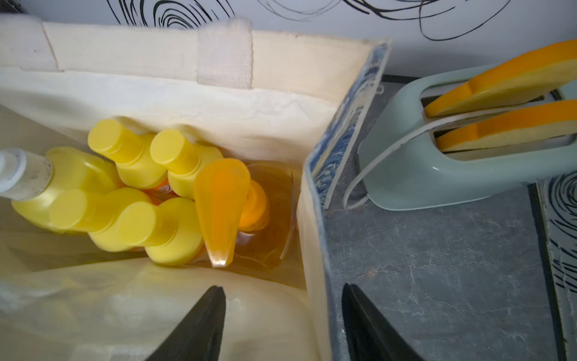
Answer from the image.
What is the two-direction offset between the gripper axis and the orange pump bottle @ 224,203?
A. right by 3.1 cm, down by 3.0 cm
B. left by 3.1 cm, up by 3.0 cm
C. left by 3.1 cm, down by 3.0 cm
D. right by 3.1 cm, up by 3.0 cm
B
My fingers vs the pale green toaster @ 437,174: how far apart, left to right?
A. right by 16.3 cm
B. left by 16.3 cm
A
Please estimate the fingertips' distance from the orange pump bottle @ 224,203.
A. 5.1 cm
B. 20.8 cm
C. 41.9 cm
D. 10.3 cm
A
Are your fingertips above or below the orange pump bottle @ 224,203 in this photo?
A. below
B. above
A
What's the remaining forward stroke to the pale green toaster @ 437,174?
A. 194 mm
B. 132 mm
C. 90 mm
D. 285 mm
B
